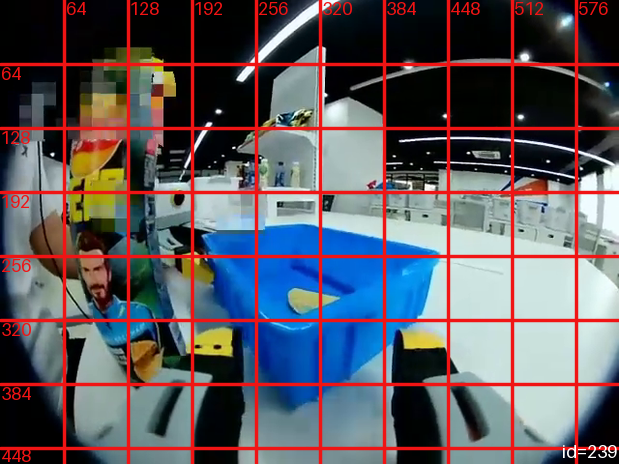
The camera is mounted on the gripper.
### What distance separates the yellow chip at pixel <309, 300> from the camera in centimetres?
Approximately 20.2 cm

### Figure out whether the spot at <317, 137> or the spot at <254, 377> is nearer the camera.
The spot at <254, 377>

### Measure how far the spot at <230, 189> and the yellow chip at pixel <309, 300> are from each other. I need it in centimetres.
Approximately 103.9 cm

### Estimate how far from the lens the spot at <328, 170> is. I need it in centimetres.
Approximately 299.8 cm

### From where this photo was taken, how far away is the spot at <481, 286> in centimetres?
Approximately 23.6 cm

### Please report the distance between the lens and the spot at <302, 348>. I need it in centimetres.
Approximately 7.7 cm

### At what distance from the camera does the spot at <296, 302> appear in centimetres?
Approximately 19.9 cm

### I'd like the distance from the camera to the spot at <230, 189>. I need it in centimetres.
Approximately 105.7 cm

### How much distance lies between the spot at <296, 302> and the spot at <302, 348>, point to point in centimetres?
Approximately 12.5 cm

